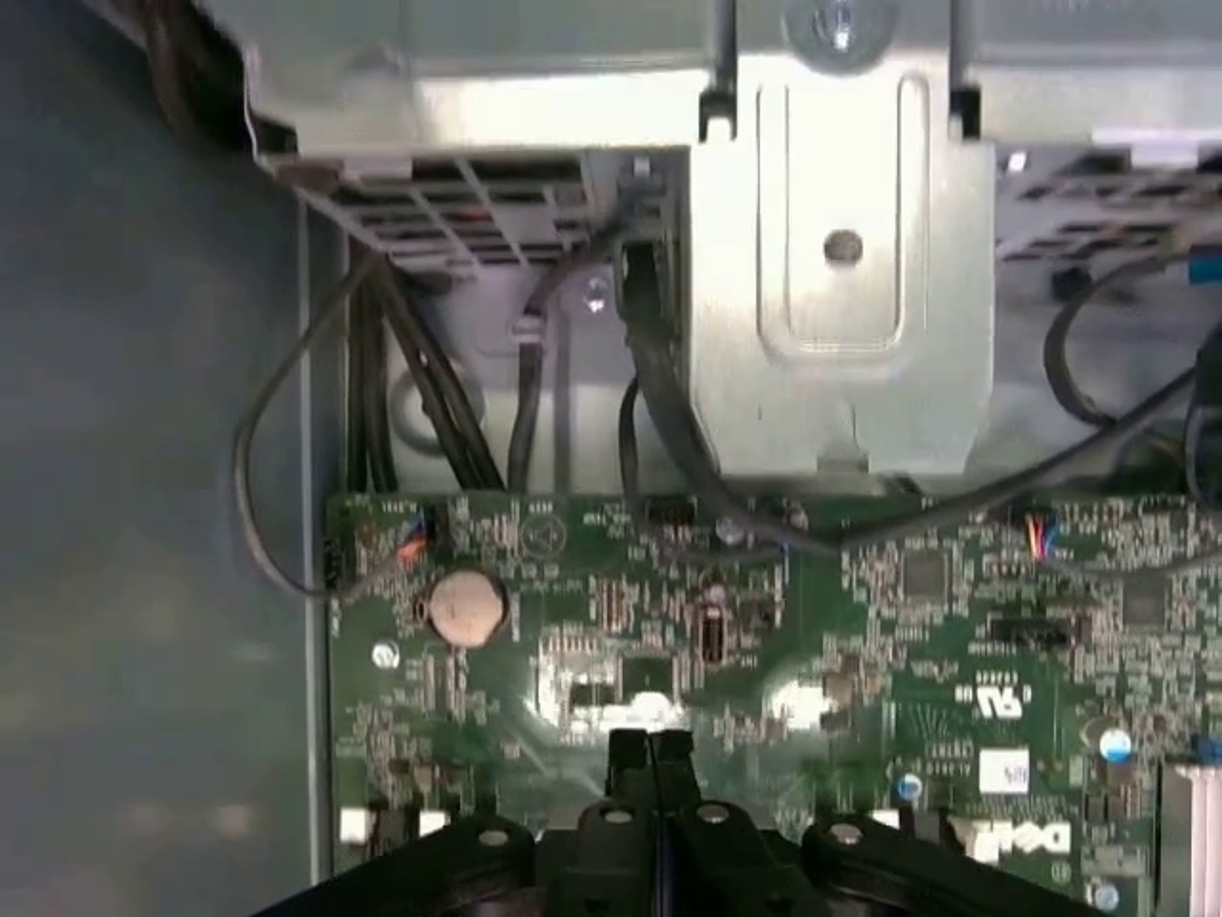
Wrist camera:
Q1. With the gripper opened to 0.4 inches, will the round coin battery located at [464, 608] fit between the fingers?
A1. no

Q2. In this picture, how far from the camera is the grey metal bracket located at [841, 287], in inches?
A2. Its depth is about 4.7 inches.

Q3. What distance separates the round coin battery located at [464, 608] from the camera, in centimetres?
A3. Estimated at 20.1 centimetres.

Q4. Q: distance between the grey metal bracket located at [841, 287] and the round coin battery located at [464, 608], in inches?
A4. 5.1 inches or so.

